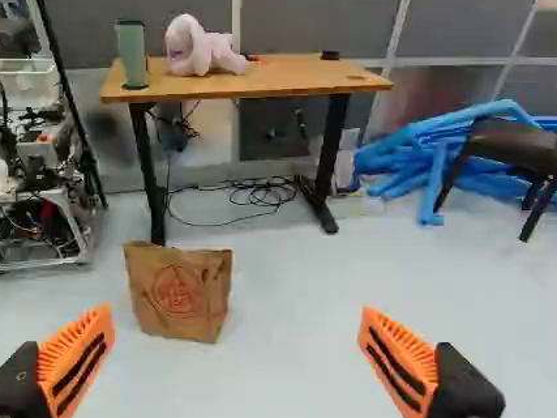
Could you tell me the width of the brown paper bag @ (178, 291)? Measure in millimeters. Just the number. 346
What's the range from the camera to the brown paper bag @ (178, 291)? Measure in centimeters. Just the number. 107.7
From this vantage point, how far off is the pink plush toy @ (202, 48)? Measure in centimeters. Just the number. 113.2
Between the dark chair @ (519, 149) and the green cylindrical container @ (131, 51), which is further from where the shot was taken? dark chair
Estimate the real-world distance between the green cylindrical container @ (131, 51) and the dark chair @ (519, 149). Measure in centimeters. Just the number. 169.7
